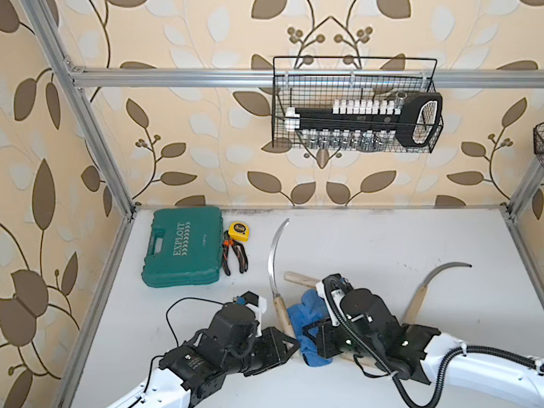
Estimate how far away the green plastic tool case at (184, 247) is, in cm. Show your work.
Real size: about 21.2 cm
Edge pixels: (146, 247), (222, 247)
Size in the image = 222 - 146 = 76 px
Focal length: about 410 px
Depth = focal length * real size / size in the image = 410 * 21.2 / 76 = 114.4 cm
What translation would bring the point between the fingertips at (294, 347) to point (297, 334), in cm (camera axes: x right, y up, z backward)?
0.5, 2.4, -0.5
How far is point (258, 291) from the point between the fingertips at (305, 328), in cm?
13.2
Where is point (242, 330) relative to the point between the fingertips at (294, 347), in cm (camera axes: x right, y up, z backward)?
-8.1, 6.9, 17.3
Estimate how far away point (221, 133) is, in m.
1.070
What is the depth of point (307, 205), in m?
1.261
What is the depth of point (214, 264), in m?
1.046
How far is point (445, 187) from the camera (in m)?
1.200
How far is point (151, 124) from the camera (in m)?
1.053
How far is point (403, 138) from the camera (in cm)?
88.8
